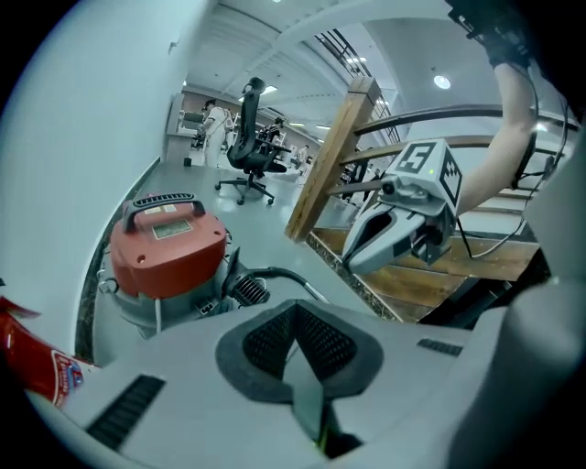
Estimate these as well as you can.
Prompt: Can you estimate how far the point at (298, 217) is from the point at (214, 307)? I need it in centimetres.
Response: 89.3 cm.

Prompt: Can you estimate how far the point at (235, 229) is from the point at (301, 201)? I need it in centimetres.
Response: 52.1 cm.

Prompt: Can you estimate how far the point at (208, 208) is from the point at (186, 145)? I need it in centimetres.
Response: 154.4 cm.

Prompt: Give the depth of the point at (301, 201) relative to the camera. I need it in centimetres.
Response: 100.1 cm.

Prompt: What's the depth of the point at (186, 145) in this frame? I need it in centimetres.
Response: 156.1 cm.

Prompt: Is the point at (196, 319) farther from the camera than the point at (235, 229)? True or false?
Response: False.

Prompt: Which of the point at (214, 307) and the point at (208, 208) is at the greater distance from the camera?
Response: The point at (208, 208).

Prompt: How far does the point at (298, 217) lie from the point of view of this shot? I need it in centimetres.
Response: 104.9 cm.

